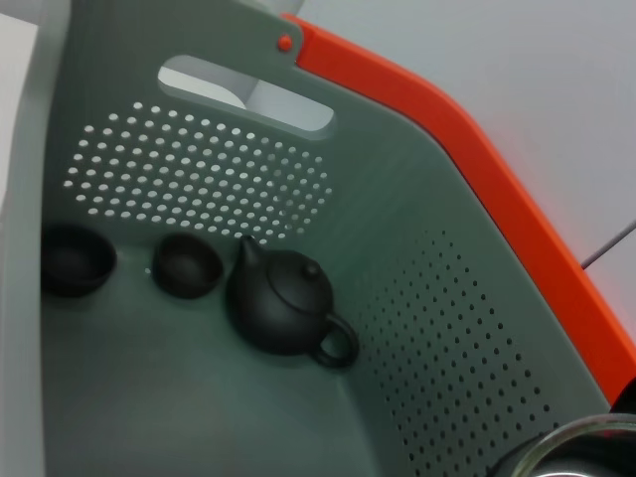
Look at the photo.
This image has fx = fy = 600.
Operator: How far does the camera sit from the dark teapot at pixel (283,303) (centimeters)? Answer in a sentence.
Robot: It's 40.7 cm away.
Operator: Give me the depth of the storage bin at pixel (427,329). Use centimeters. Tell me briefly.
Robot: Somewhere near 39.9 cm.
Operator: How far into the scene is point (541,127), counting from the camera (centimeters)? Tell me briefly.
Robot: Somewhere near 36.7 cm.
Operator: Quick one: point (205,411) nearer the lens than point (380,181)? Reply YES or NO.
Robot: YES
